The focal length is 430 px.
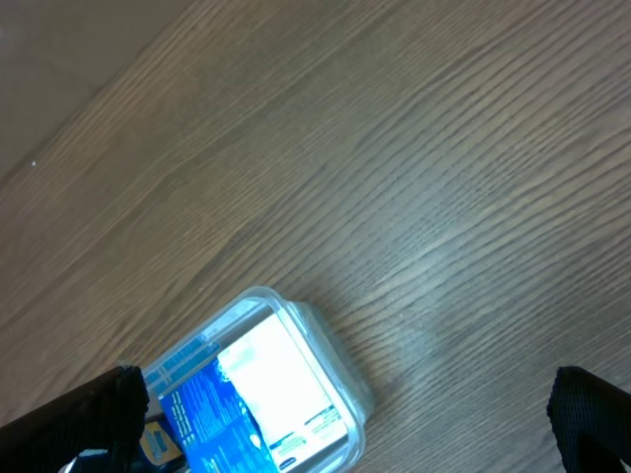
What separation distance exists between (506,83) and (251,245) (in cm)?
27.0

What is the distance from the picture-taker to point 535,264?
0.324m

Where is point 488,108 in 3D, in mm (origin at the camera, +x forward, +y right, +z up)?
(351, 147, 108)

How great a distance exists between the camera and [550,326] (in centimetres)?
31.5

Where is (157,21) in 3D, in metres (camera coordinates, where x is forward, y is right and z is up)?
(0.472, -0.171, 0.234)

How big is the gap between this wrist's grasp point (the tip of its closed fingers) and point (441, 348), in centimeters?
27.3

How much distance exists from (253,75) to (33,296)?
14.15 inches

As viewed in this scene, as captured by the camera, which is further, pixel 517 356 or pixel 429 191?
pixel 429 191

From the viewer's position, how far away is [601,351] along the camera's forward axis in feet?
0.987

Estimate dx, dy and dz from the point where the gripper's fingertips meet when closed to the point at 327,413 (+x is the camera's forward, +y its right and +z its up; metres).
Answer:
(0.230, 0.004, -0.100)

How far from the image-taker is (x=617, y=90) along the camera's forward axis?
0.316 metres

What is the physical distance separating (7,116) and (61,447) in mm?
531

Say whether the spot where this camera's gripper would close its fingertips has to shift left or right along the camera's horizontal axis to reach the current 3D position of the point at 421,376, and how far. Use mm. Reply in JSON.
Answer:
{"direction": "right", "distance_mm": 82}

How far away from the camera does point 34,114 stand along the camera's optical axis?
49.8 centimetres

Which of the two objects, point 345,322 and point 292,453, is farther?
point 345,322

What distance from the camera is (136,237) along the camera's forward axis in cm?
46.9

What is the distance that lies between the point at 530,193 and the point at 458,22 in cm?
16.6

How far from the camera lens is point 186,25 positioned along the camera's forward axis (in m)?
0.478

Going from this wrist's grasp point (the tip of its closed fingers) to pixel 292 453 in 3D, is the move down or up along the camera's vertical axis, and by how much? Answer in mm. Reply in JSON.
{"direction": "down", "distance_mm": 133}

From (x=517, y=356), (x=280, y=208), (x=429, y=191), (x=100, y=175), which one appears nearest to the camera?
(x=517, y=356)

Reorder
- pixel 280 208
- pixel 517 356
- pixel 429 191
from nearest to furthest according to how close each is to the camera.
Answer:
pixel 517 356 → pixel 429 191 → pixel 280 208

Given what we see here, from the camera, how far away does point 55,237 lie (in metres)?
0.511

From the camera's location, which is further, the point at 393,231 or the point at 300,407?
the point at 393,231

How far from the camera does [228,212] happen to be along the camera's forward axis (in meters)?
0.431

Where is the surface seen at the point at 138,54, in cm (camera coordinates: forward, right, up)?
(49.4, -20.0, 20.7)

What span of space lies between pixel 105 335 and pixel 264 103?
11.71 inches

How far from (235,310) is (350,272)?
10.3cm
